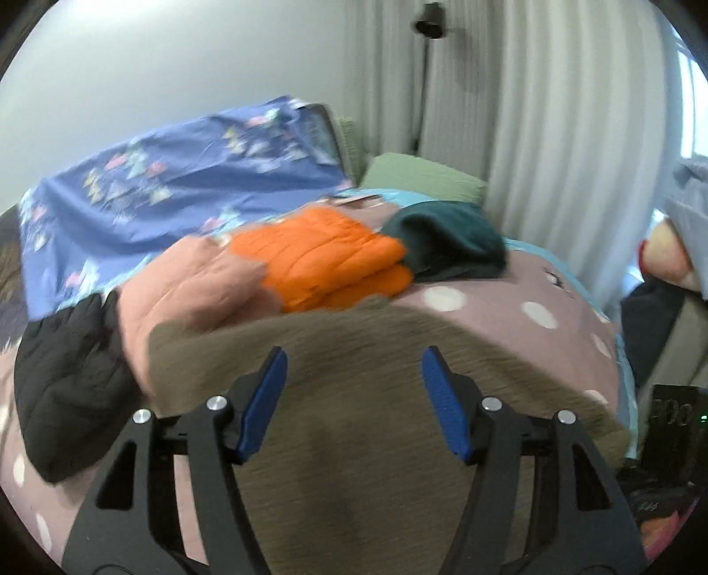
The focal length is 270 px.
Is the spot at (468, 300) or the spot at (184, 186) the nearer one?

The spot at (468, 300).

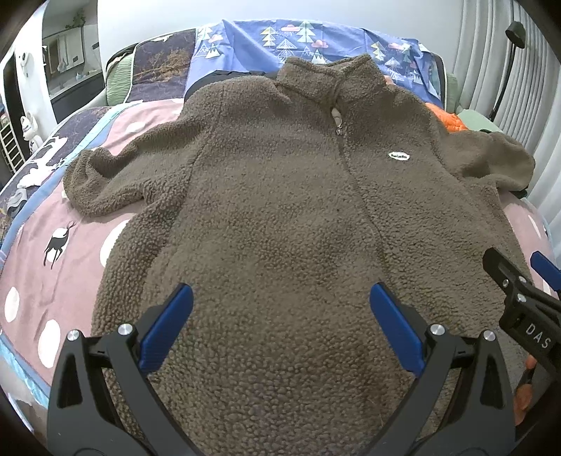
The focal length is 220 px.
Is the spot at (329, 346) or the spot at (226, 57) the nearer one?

The spot at (329, 346).

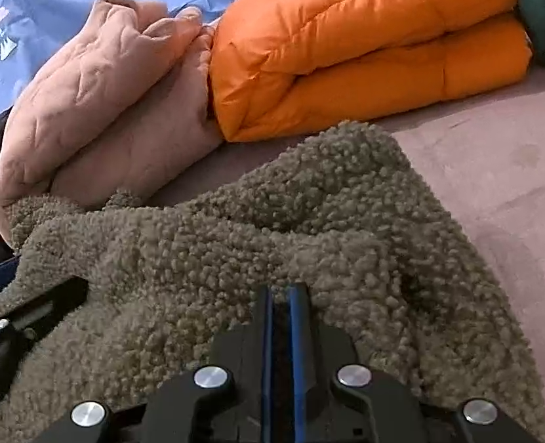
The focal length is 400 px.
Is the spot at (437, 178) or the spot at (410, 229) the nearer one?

The spot at (410, 229).

